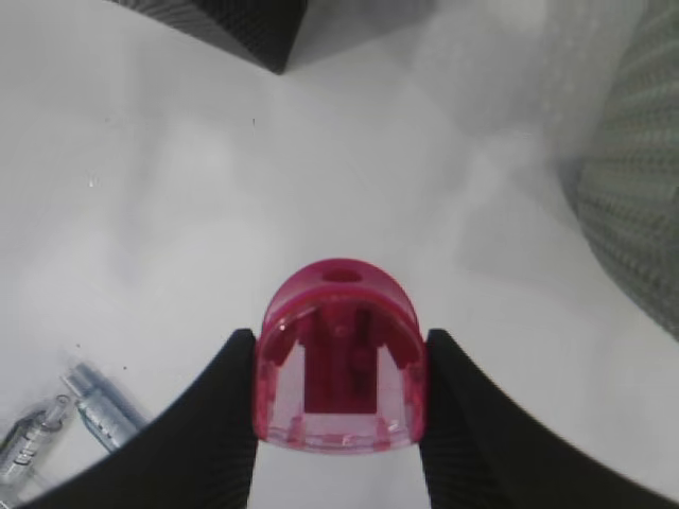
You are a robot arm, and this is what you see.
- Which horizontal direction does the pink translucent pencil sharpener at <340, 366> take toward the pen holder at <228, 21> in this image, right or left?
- left
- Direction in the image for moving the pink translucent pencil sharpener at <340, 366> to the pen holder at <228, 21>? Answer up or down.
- up
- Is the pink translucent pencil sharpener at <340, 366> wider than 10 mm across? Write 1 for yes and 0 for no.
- 1
